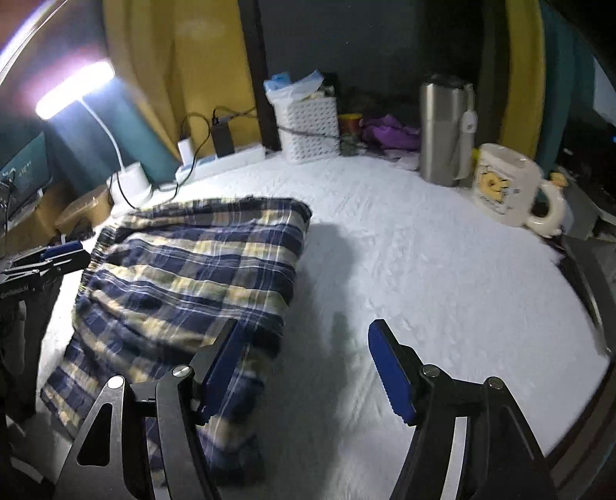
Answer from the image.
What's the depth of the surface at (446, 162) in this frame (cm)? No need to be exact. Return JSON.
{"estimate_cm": 27}
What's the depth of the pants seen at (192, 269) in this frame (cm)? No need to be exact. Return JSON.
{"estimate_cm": 17}
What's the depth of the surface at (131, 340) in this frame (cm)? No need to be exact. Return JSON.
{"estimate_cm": 12}
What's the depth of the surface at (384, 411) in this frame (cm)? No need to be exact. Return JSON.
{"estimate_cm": 12}
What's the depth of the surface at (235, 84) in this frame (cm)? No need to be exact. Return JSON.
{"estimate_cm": 34}
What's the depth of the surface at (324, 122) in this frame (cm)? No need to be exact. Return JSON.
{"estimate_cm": 35}
